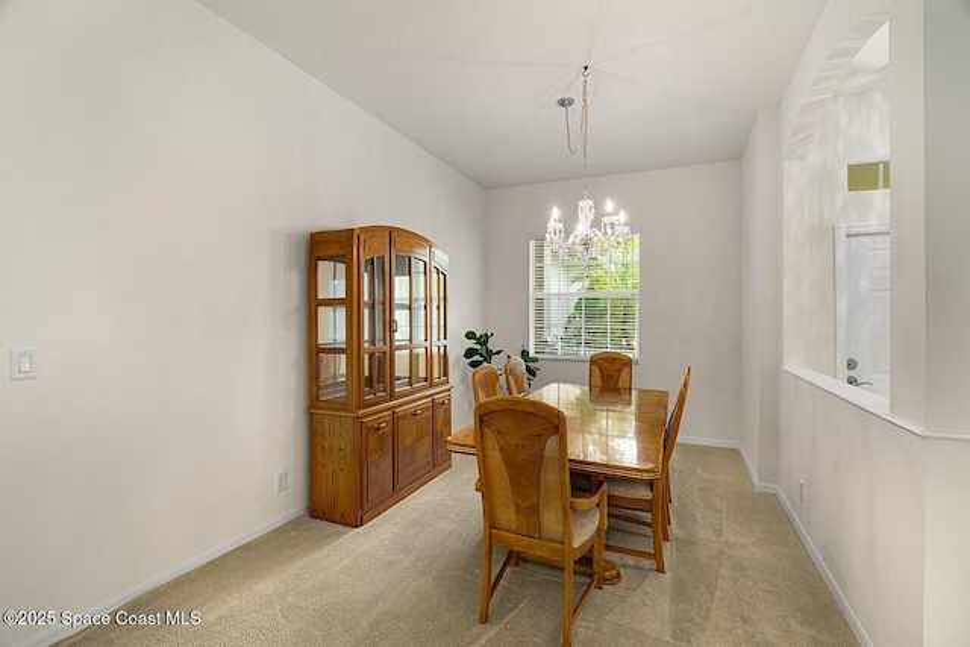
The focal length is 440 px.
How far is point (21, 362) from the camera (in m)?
1.727
